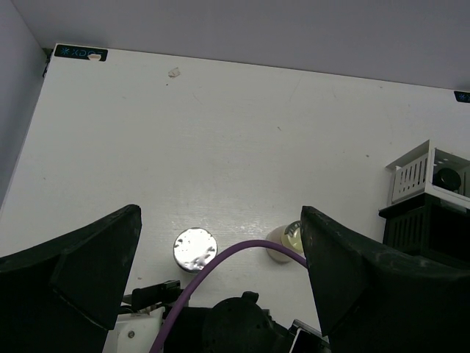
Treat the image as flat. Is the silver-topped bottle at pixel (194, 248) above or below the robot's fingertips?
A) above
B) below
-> B) below
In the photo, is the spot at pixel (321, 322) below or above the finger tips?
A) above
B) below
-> B) below
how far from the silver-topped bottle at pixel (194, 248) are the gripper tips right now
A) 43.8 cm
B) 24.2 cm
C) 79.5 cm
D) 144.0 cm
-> B) 24.2 cm
